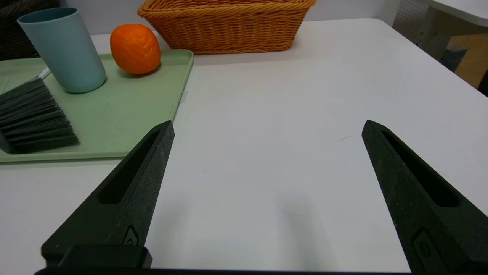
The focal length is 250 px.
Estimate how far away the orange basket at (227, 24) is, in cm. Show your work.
True size ≈ 24.5 cm
Opposite edges: (153, 27), (299, 27)
Size in the image = 299 − 153 = 146 px
Distance = focal length × true size ÷ size in the image = 250 × 24.5 ÷ 146 = 42.0 cm
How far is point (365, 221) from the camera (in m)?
0.199
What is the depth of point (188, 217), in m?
0.210
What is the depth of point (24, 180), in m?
0.250
